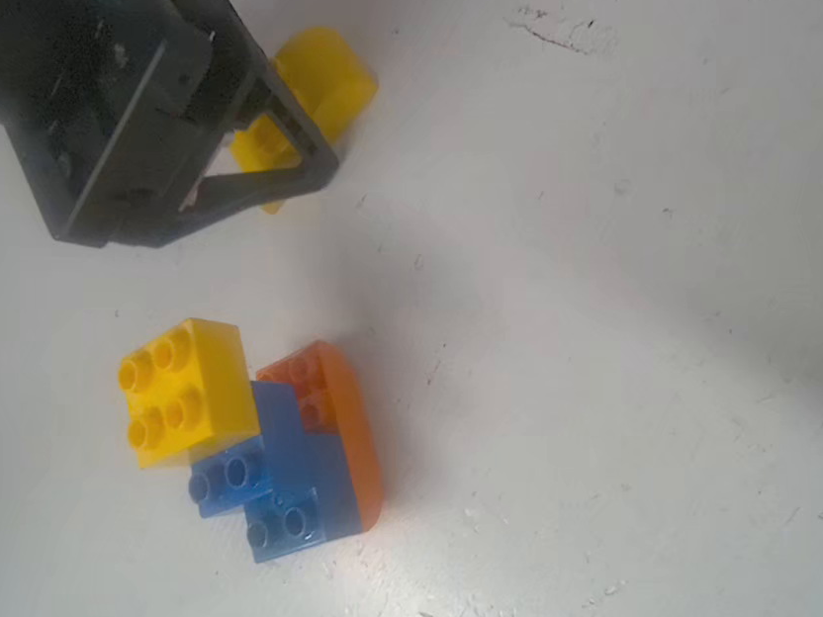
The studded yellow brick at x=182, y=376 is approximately 35 millimetres in width.
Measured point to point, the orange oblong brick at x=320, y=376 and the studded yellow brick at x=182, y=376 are 53 millimetres apart.
